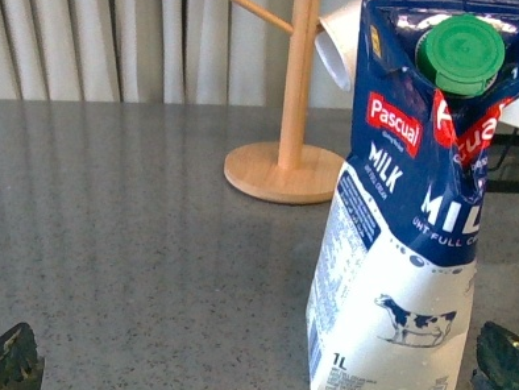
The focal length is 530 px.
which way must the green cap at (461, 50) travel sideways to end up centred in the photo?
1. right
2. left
2
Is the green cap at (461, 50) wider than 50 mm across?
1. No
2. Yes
1
